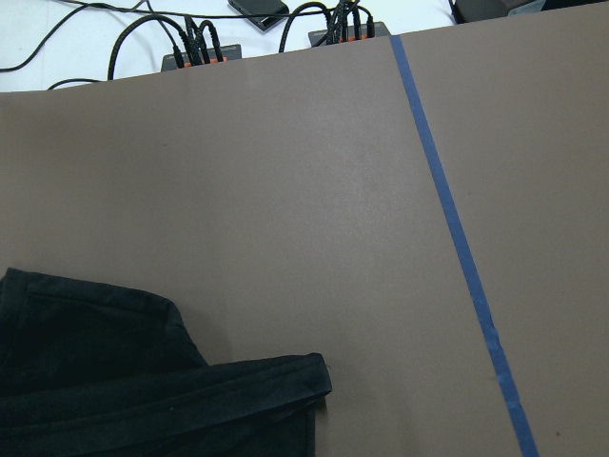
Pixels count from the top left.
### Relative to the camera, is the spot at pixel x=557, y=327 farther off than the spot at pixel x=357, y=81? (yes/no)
No

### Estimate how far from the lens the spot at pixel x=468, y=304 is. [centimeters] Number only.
31.0

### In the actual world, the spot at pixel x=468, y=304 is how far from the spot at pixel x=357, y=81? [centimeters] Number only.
21.2

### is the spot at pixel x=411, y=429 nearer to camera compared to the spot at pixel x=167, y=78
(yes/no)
Yes

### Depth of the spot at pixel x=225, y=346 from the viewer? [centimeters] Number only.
30.4

